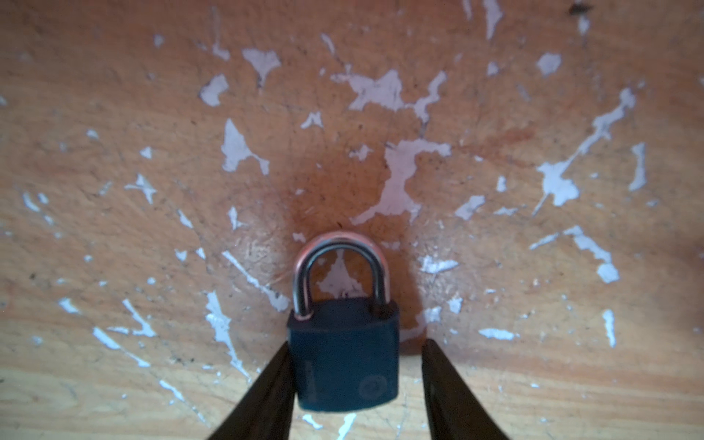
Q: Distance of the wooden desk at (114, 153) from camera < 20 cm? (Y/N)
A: Y
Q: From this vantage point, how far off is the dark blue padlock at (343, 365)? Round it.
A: 8 cm
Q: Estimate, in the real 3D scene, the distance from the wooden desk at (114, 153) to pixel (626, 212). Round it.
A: 17 cm
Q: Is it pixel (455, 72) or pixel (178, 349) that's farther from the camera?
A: pixel (178, 349)
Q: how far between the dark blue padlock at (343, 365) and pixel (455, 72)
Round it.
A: 9 cm
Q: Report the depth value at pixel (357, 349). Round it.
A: 8 cm
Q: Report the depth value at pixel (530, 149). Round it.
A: 8 cm
